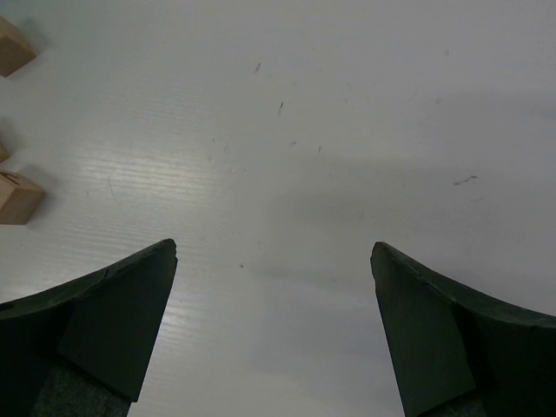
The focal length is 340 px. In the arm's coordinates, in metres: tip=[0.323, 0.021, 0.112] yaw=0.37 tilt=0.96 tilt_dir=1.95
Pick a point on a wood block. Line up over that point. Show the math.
Wood block: pixel (22, 195)
Going straight down, the gripper lands at: (281, 244)
Error right in the image ≈ -0.177 m
Error up in the image ≈ 0.032 m
Image right, in the arm's axes = (cos(yaw), sin(yaw)) = (cos(0.37), sin(0.37)) = (0.932, 0.362)
Image up, in the arm's axes = (-sin(yaw), cos(yaw)) = (-0.362, 0.932)
Move = error right · image right + error up · image up = -0.177 · (0.932, 0.362) + 0.032 · (-0.362, 0.932) = (-0.177, -0.034) m
Goal = tip + move = (0.323, 0.021) + (-0.177, -0.034) = (0.146, -0.013) m
Distance to move = √((-0.177)² + (-0.034)²) = 0.180 m
Already lined up (within 0.02 m)? 0.180 ≥ 0.02, so no
